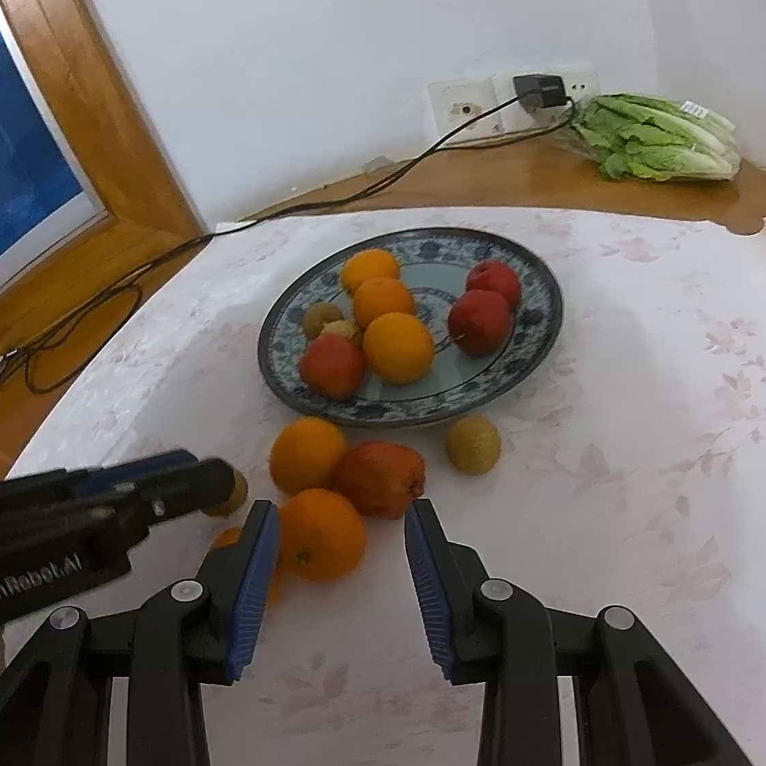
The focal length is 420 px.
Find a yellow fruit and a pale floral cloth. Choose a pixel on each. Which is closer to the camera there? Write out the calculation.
Yellow fruit: pixel (368, 264), depth: about 24.2 cm
Pale floral cloth: pixel (690, 470), depth: about 13.1 cm
Depths: 13.1 < 24.2
Answer: pale floral cloth
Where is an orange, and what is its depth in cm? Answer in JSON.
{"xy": [323, 531], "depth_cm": 14.3}
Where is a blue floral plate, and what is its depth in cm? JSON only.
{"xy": [436, 261], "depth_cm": 27.0}
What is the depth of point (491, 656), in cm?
6.5
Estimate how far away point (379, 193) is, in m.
0.415
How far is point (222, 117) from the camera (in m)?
0.398
